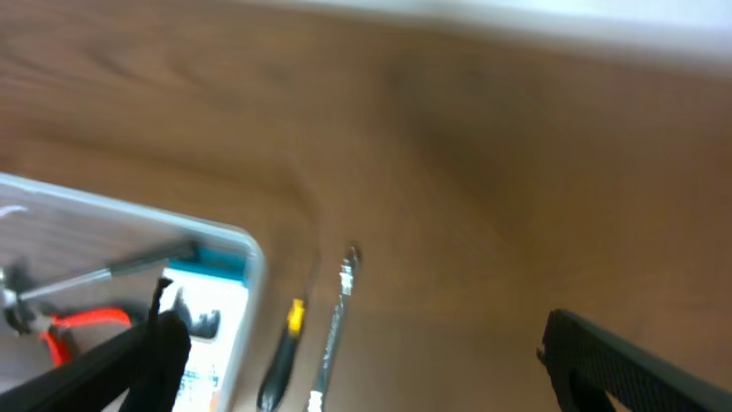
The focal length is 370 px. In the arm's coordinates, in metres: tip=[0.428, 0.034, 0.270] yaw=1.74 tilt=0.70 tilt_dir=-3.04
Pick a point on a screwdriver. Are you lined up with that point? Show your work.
Screwdriver: pixel (272, 388)
Going straight down, the gripper lands at: (347, 316)
Gap right in the image ≈ -0.066 m
Gap up in the image ≈ -0.062 m
Image right, in the arm's axes = (cos(yaw), sin(yaw)) = (cos(1.74), sin(1.74)) = (-0.168, 0.986)
Image up, in the arm's axes = (-sin(yaw), cos(yaw)) = (-0.986, -0.168)
Move = gap right × image right + gap up × image up = -0.066 × (-0.168, 0.986) + (-0.062) × (-0.986, -0.168) = (0.072, -0.055) m
New position = tip + move = (0.428, 0.034) + (0.072, -0.055) = (0.500, -0.021) m
Distance to move = √(0.072² + (-0.055)²) = 0.091 m
Lined up (within 0.02 m)? 0.091 ≥ 0.02, so no
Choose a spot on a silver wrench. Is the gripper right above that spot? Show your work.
Silver wrench: pixel (351, 261)
Going straight down, the gripper lands at: (347, 316)
Gap right in the image ≈ 0.003 m
Gap up in the image ≈ 0.053 m
Image right, in the arm's axes = (cos(yaw), sin(yaw)) = (cos(1.74), sin(1.74)) = (-0.168, 0.986)
Image up, in the arm's axes = (-sin(yaw), cos(yaw)) = (-0.986, -0.168)
Move = gap right × image right + gap up × image up = 0.003 × (-0.168, 0.986) + 0.053 × (-0.986, -0.168) = (-0.053, -0.006) m
New position = tip + move = (0.428, 0.034) + (-0.053, -0.006) = (0.375, 0.028) m
Distance to move = √((-0.053)² + (-0.006)²) = 0.053 m
Lined up (within 0.02 m)? 0.053 ≥ 0.02, so no
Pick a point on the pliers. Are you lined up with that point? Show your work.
Pliers: pixel (47, 325)
Going straight down, the gripper lands at: (347, 316)
Gap right in the image ≈ -0.282 m
Gap up in the image ≈ -0.011 m
Image right, in the arm's axes = (cos(yaw), sin(yaw)) = (cos(1.74), sin(1.74)) = (-0.168, 0.986)
Image up, in the arm's axes = (-sin(yaw), cos(yaw)) = (-0.986, -0.168)
Move = gap right × image right + gap up × image up = -0.282 × (-0.168, 0.986) + (-0.011) × (-0.986, -0.168) = (0.058, -0.276) m
New position = tip + move = (0.428, 0.034) + (0.058, -0.276) = (0.486, -0.242) m
Distance to move = √(0.058² + (-0.276)²) = 0.282 m
Lined up (within 0.02 m)? 0.282 ≥ 0.02, so no
